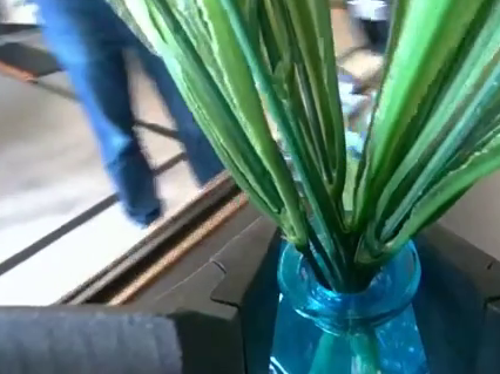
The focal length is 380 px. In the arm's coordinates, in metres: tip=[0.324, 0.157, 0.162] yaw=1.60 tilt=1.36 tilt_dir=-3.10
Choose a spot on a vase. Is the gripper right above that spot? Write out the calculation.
Vase: pixel (345, 333)
Where the gripper would land: below the image
Offset right in the image ≈ -0.002 m
Offset up in the image ≈ -0.027 m (measured in the arm's xy plane; from this camera angle, the point appears above the landing spot)
Image right, in the arm's axes = (cos(yaw), sin(yaw)) = (cos(1.60), sin(1.60)) = (-0.029, 1.000)
Image up, in the arm's axes = (-sin(yaw), cos(yaw)) = (-1.000, -0.029)
Move = offset right · image right + offset up · image up = -0.002 · (-0.029, 1.000) + (-0.027) · (-1.000, -0.029) = (0.027, -0.001) m
Target = tip + move = (0.324, 0.157) + (0.027, -0.001) = (0.351, 0.156) m
Length of the move = √(0.027² + (-0.001)²) = 0.027 m
Lined up (within 0.02 m)? 0.027 ≥ 0.02, so no
